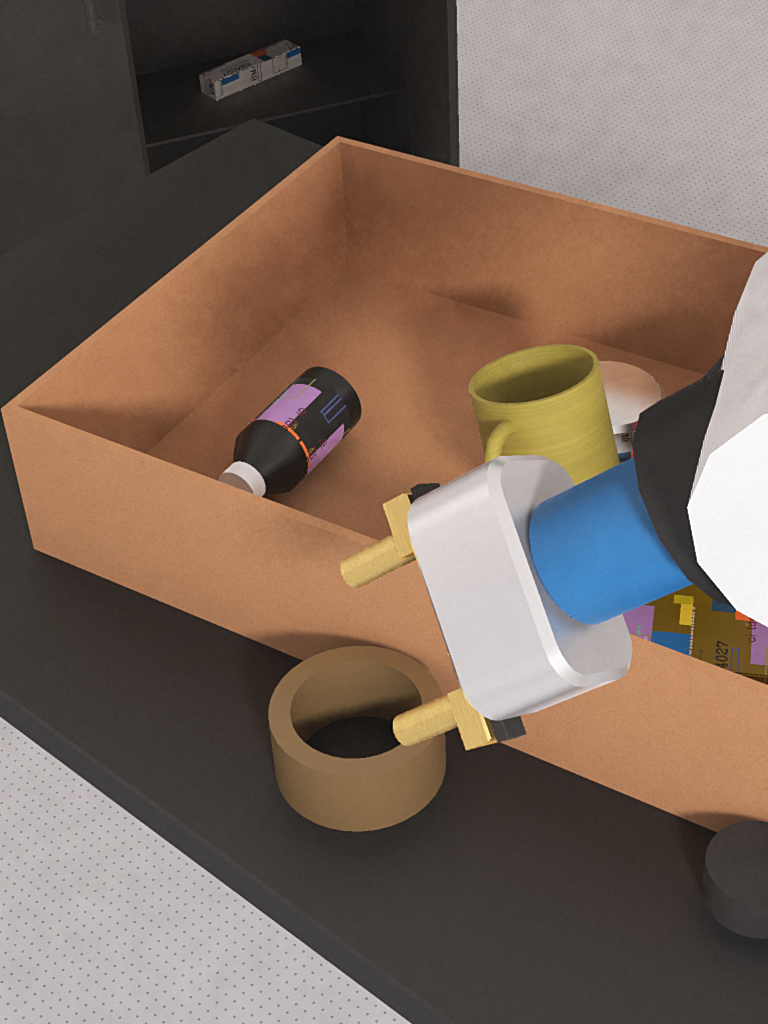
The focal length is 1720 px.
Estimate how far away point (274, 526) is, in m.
1.016
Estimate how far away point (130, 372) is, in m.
1.194
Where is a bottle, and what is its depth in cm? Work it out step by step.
Pixel: (293, 433)
Endpoints: (263, 410), (317, 464)
Size in pixels = √((317 − 263)² + (464 − 410)²) = 76 px
Physical size ≈ 5.2 cm
Distance from the camera = focal length × physical size / size in pixels = 1720 × 5.2 / 76 = 117.7 cm
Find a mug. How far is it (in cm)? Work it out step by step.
Pixel: (551, 420)
Endpoints: (479, 431), (607, 405)
Size in pixels = √((607 − 479)² + (431 − 405)²) = 131 px
Physical size ≈ 8.4 cm
Distance from the camera = focal length × physical size / size in pixels = 1720 × 8.4 / 131 = 110.3 cm
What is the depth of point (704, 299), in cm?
124.5
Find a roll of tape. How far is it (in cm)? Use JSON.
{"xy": [359, 781], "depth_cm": 94.8}
